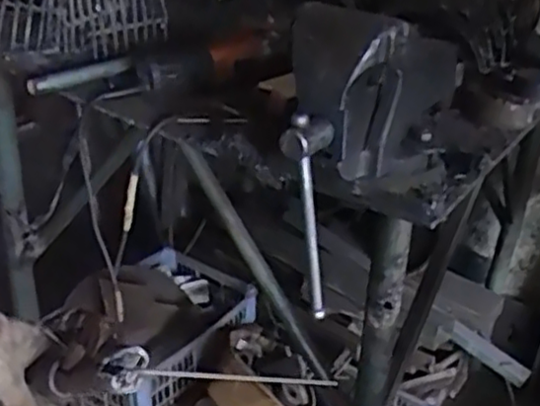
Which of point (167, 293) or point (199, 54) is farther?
point (167, 293)

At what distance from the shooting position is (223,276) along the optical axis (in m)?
1.741

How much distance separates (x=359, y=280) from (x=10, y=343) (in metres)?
1.148

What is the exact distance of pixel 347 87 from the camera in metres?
0.712

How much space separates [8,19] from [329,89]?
611 mm

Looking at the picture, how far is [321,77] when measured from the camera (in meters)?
0.735

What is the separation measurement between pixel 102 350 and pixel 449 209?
423 mm

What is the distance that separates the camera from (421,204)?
787 millimetres

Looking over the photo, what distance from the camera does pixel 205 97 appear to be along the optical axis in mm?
1002

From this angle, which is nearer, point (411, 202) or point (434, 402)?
point (411, 202)

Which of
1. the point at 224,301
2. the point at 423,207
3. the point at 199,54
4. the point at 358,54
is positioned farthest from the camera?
the point at 224,301

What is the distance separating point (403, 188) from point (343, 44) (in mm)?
190

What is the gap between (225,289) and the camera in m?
1.746

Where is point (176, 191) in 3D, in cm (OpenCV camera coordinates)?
(-27.8, -3.4, 213.3)

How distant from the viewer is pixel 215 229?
1998mm

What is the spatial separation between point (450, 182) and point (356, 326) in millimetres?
853

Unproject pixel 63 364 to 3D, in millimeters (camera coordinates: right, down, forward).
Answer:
(-189, 149, 655)

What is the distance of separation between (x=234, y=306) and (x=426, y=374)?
0.491 metres

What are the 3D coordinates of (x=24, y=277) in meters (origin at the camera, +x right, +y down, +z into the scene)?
(-0.468, 0.143, 1.379)

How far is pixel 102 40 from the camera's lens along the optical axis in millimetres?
1168

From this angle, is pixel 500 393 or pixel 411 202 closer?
pixel 411 202

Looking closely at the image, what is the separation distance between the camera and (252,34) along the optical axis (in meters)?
1.132

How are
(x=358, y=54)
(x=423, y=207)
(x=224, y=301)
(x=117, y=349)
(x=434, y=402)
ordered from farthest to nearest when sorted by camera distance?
(x=224, y=301), (x=434, y=402), (x=423, y=207), (x=358, y=54), (x=117, y=349)
